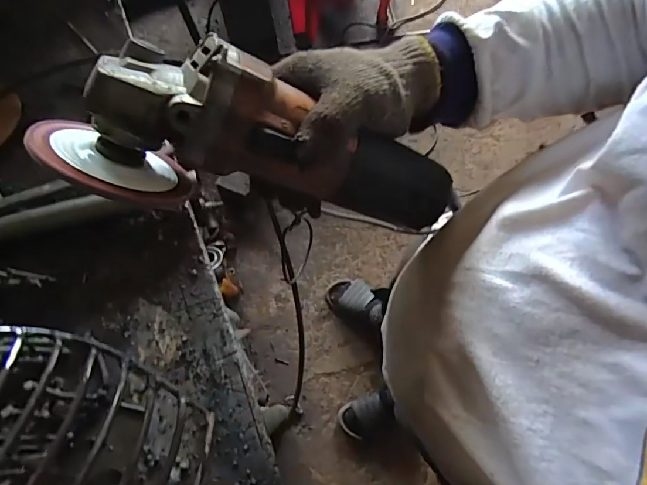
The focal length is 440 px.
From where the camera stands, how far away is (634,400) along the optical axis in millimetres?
202

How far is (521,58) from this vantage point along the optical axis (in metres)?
0.315

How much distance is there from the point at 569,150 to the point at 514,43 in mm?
86

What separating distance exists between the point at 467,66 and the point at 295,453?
110.8 centimetres

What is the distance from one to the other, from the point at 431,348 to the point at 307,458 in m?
1.006

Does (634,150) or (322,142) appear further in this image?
(322,142)

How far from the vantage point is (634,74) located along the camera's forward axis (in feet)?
1.061

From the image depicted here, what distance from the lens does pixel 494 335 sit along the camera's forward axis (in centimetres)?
26.5

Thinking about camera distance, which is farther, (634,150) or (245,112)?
(245,112)

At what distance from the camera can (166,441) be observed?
35.1 cm

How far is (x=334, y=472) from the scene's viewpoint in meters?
1.161

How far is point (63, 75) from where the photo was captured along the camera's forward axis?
1.470ft

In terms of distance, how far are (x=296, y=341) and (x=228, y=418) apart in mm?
917

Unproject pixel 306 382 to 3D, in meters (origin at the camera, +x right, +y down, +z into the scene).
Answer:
(-0.046, 0.387, 1.222)

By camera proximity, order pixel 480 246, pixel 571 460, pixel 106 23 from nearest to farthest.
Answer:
pixel 571 460 → pixel 480 246 → pixel 106 23

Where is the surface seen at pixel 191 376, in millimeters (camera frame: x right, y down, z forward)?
(-109, 112, 367)

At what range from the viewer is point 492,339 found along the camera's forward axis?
0.266 m

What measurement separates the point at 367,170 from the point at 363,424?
1.031 meters

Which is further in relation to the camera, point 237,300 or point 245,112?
point 237,300

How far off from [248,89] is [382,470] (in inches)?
45.89

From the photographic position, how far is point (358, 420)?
1192 mm

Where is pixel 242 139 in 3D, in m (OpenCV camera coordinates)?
(-0.048, -0.061, 0.263)

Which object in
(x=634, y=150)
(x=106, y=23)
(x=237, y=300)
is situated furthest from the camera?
(x=237, y=300)
